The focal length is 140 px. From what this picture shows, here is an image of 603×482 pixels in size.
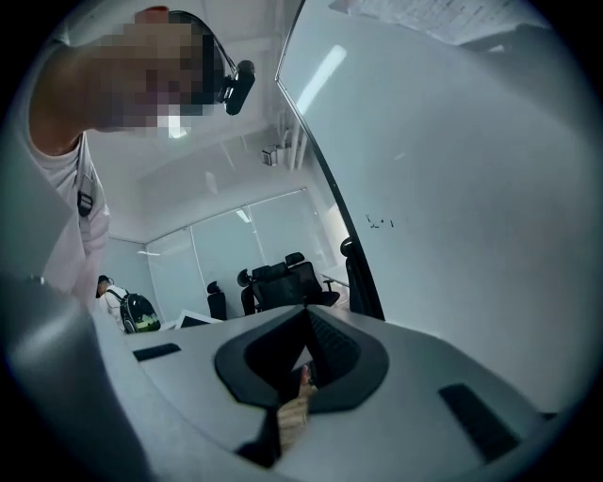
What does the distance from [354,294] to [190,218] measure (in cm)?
284.7

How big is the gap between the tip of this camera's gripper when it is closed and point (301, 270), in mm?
2188

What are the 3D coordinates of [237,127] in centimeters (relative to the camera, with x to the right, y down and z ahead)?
(-122.1, -203.3, 203.9)

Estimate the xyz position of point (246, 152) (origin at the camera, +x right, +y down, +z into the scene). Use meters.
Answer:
(-1.176, -1.731, 2.464)

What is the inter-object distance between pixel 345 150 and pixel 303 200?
7.983 feet

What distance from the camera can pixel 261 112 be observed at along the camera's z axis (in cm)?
189.6

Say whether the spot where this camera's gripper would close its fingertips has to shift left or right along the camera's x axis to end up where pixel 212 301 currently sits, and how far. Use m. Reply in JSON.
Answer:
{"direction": "left", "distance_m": 1.454}

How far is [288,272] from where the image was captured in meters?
1.69

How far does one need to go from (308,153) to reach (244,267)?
2.40 meters

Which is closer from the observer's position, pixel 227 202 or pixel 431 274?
pixel 431 274

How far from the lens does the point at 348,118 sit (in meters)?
0.17

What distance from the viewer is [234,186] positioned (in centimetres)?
237.9

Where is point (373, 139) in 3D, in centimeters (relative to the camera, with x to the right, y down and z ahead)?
(9.1, -13.4, 15.6)

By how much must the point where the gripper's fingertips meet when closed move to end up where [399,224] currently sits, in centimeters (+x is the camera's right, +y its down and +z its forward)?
(13.2, -7.3, 6.1)

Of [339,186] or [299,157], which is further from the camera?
[299,157]

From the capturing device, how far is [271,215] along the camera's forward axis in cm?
244.8

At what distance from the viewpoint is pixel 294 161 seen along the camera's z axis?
2.34 meters

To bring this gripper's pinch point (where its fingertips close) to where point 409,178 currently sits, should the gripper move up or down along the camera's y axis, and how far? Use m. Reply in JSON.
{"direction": "up", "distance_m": 0.124}

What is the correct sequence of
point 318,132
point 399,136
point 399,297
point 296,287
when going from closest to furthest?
point 399,136 < point 399,297 < point 318,132 < point 296,287

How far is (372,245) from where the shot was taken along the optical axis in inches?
8.77

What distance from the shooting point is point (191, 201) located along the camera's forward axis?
221.0 centimetres

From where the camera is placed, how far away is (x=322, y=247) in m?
2.51

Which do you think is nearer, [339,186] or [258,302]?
[339,186]

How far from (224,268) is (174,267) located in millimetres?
1034

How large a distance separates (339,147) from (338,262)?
2.43 meters

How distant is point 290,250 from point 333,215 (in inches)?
40.37

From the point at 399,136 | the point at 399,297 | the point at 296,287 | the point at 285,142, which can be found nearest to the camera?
the point at 399,136
